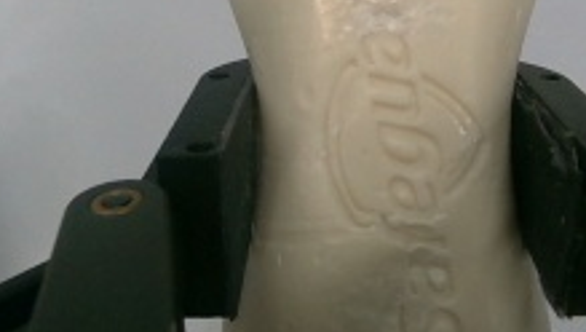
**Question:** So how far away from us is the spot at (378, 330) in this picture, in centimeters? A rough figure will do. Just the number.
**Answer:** 9

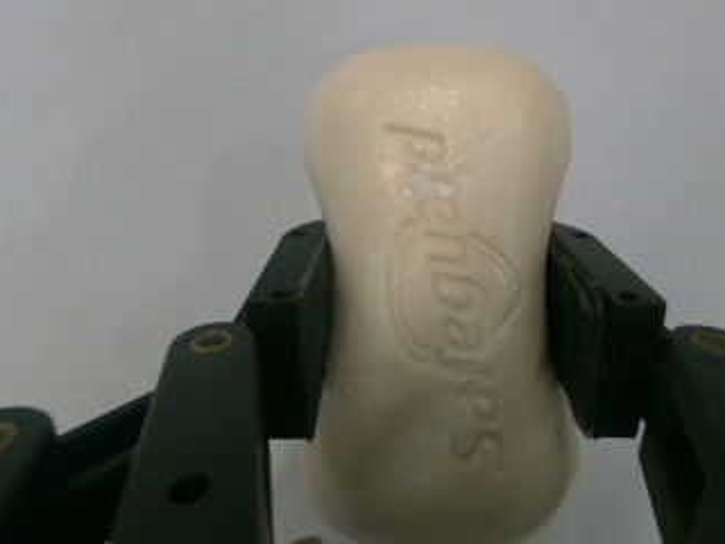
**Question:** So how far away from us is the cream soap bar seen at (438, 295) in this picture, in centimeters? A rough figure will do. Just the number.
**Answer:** 9

